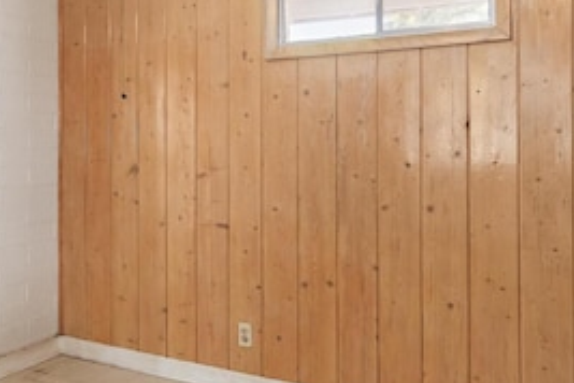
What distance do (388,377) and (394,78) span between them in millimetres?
1305

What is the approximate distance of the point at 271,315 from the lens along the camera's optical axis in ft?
10.7

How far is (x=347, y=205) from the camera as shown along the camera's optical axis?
3.06m

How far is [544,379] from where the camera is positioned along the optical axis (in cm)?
281

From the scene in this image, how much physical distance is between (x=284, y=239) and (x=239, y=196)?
31cm

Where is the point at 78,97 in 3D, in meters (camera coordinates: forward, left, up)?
(3.64, 1.21, 0.54)

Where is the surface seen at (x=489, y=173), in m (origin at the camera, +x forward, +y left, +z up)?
(2.83, -0.79, 0.09)

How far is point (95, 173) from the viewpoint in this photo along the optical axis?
362cm

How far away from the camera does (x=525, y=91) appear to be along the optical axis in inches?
108

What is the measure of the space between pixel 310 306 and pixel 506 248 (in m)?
0.89

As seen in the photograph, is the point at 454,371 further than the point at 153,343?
No

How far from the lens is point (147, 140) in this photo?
11.4ft

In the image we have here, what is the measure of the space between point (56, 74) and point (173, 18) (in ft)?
2.81

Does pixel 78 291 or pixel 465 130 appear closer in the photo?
pixel 465 130

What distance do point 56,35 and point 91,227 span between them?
3.77ft

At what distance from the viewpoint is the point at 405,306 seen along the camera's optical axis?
3003 millimetres

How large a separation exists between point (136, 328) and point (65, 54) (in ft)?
5.31

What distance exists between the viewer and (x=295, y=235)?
10.4 ft

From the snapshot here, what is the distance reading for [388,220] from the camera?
300 centimetres

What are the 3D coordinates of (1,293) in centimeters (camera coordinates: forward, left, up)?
(337, 154, -55)
